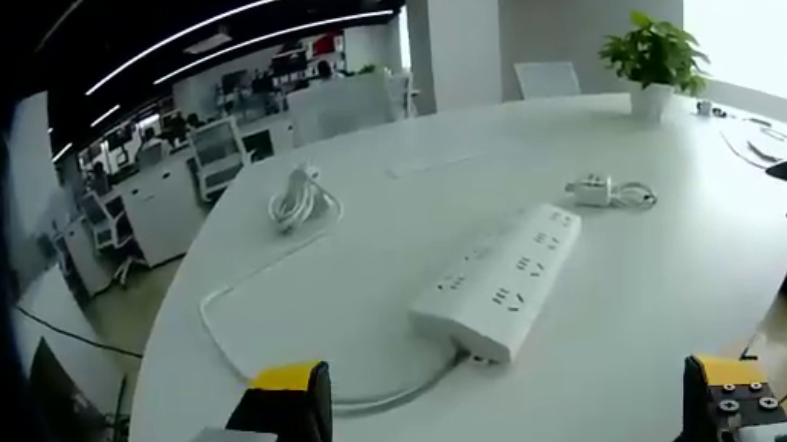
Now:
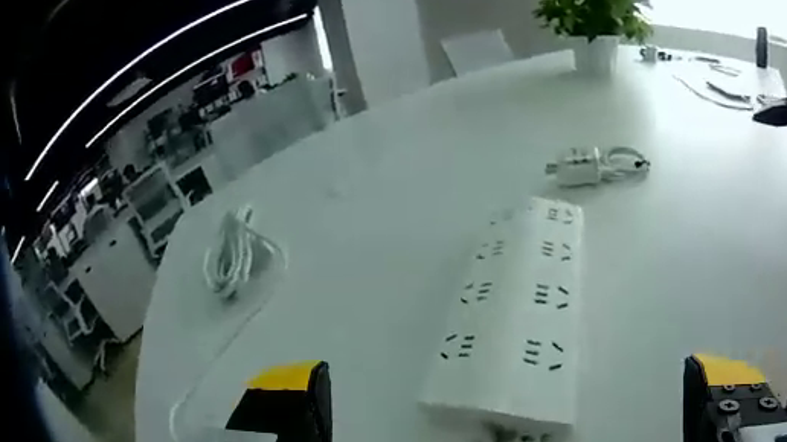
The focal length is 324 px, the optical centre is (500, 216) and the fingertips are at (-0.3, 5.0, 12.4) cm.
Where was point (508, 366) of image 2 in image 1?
[480, 300]
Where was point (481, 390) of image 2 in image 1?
[455, 310]
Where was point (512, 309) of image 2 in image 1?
[497, 267]
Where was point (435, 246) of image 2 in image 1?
[459, 225]
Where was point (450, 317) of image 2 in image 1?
[452, 266]
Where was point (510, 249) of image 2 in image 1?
[511, 232]
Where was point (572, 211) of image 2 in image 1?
[571, 218]
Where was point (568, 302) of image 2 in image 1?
[540, 274]
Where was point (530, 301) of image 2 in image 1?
[512, 265]
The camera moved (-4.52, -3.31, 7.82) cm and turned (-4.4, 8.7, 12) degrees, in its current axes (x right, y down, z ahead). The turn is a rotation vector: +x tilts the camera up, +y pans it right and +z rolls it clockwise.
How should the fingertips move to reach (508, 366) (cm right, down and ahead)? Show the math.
In image 1: (480, 300)
Lens distortion: too large to triangulate
Estimated depth ≈ 17.0 cm
Right of the camera ≈ 0.4 cm
Down from the camera ≈ 8.5 cm
From the fingertips = (right, down, depth) - fingertips = (0.4, 8.5, 17.0) - (-0.3, 5.0, 12.4) = (0.7, 3.5, 4.6) cm
Would the fingertips close on that exact spot? no
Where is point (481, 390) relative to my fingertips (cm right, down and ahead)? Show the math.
In image 1: (455, 310)
Lens distortion: too large to triangulate
Estimated depth ≈ 15.7 cm
Right of the camera ≈ -1.1 cm
Down from the camera ≈ 9.5 cm
From the fingertips = (right, down, depth) - fingertips = (-1.1, 9.5, 15.7) - (-0.3, 5.0, 12.4) = (-0.8, 4.5, 3.3) cm
Would the fingertips close on that exact spot? no
